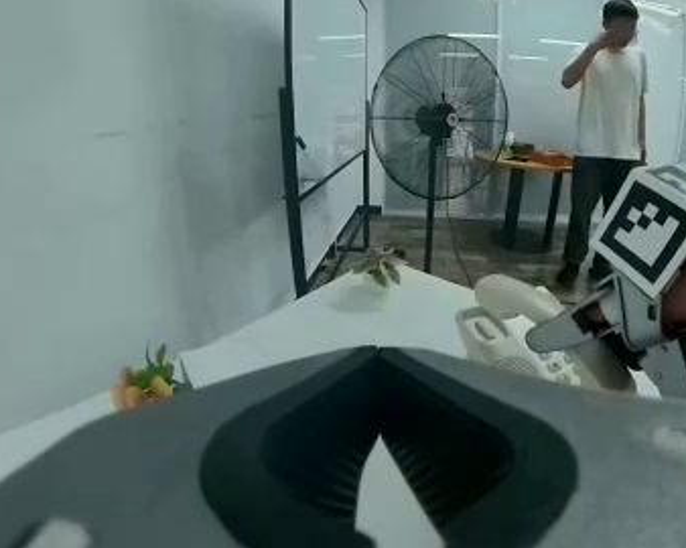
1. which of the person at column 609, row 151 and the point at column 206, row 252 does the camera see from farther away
the person at column 609, row 151
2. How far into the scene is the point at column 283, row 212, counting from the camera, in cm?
143.6 cm
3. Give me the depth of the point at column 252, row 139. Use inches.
42.9 in
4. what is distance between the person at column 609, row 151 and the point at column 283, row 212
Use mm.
1821 mm
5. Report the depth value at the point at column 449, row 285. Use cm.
57.0 cm
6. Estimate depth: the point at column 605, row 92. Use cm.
110.0 cm
